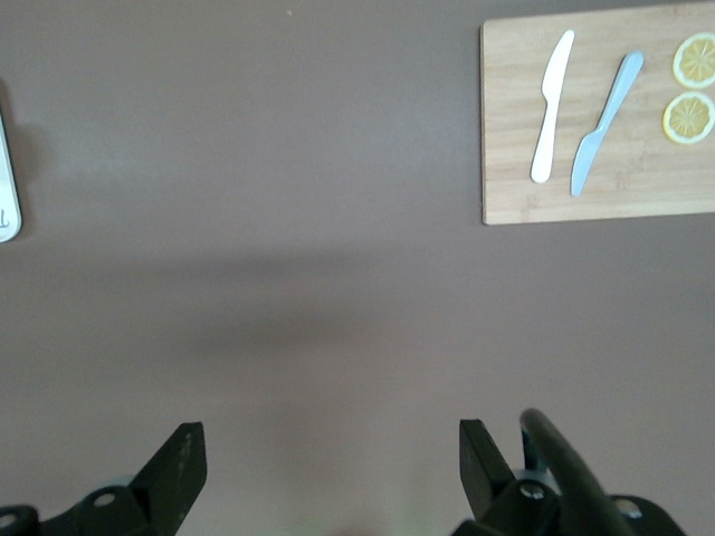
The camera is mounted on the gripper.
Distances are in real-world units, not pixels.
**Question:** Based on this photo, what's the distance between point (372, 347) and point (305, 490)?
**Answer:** Around 243 mm

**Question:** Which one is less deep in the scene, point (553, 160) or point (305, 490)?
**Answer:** Point (553, 160)

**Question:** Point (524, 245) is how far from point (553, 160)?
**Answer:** Around 108 mm

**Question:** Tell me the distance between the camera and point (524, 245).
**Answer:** Around 550 mm

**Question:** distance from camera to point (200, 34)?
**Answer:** Around 521 mm

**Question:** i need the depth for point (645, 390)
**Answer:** Around 580 mm

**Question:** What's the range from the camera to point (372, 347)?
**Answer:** Around 585 mm

